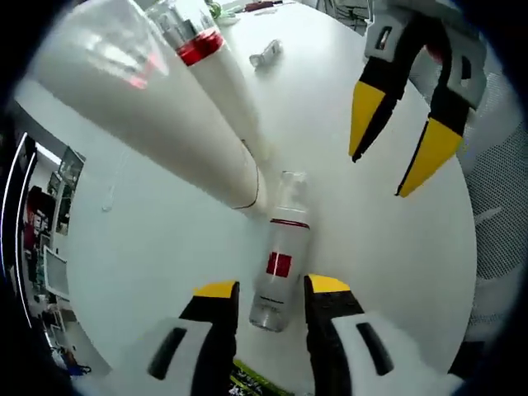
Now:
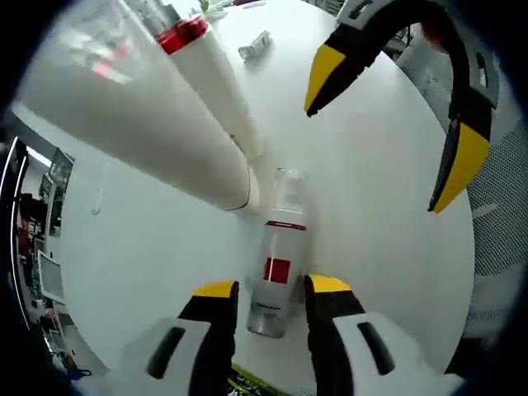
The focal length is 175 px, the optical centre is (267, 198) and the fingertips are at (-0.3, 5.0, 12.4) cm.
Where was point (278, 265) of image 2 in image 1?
[281, 260]
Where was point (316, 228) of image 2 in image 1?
[319, 227]
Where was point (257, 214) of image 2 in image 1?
[264, 214]
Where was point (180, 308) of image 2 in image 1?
[182, 308]
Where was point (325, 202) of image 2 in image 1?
[328, 203]
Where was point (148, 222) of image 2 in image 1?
[157, 220]
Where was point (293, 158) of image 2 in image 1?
[299, 162]
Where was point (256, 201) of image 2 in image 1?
[263, 202]
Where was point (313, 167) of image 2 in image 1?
[318, 171]
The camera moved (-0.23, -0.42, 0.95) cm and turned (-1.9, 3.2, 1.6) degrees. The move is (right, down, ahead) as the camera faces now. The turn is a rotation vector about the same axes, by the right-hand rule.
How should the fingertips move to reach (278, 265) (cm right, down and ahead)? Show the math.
Match in image 1: (281, 260)
Lens distortion: small
Corrected for the turn = (281, 260) rotated by (1.9, -3.2, -1.6) degrees = (273, 253)
Disparity in y = 253 - 265 = -12 px
Pixels from centre = 253 - 198 = 55 px
Depth = (focal length * move down - pixels from centre * move ahead) / disparity = (175 * (-0.42) - 55 * 0.95) / (-12) = (-73.5 - 52.25) / (-12) = -125.75 / (-12) = 10.5 cm
Right of the camera ≈ 0.7 cm
Down from the camera ≈ 4.3 cm
Offset = (right, down, depth) - fingertips = (0.7, 4.3, 10.5) - (-0.3, 5.0, 12.4) = (1.0, -0.7, -1.9) cm
Would the fingertips close on that exact spot? yes
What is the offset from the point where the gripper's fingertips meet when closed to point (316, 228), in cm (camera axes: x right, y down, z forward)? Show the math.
Match in image 1: (319, 227)
Lens distortion: small
Corrected for the turn = (319, 227) rotated by (1.9, -3.2, -1.6) degrees = (309, 219)
Disparity in y = 219 - 228 = -9 px, too small to triangulate
Estimated depth ≈ 13.2 cm
Right of the camera ≈ 3.9 cm
Down from the camera ≈ 2.3 cm
Offset = (right, down, depth) - fingertips = (3.9, 2.3, 13.2) - (-0.3, 5.0, 12.4) = (4.2, -2.7, 0.8) cm
Would the fingertips close on that exact spot? no
